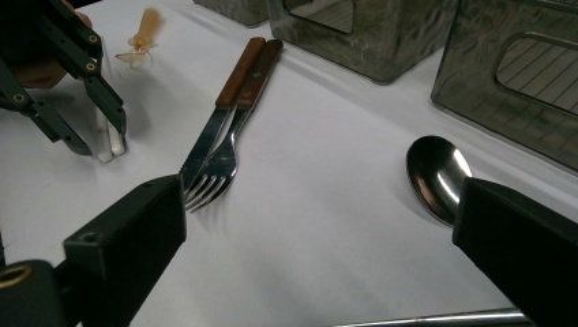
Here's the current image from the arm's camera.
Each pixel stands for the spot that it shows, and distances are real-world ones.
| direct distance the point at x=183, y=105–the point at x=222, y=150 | 7.8 centimeters |
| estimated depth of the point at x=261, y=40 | 28.0 centimeters |
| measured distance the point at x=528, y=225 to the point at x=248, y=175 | 14.6 centimeters |
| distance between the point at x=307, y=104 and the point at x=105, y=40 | 29.9 centimeters |
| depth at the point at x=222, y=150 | 20.1 centimeters |
